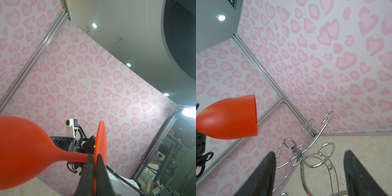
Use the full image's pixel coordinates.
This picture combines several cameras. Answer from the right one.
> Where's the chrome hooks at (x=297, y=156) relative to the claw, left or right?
left
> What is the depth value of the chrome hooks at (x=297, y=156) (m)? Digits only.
0.280
